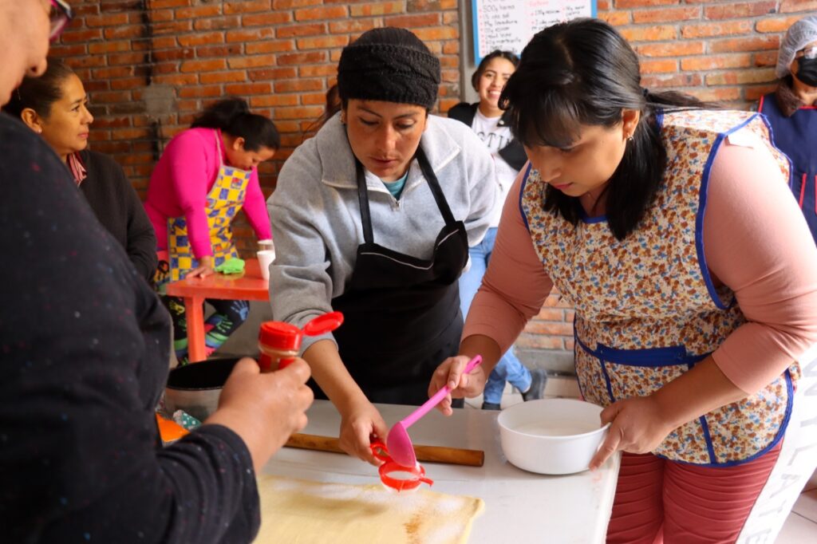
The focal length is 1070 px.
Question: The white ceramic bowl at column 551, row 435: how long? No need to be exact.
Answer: 20 centimeters

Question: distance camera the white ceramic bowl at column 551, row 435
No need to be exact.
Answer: 213 centimeters

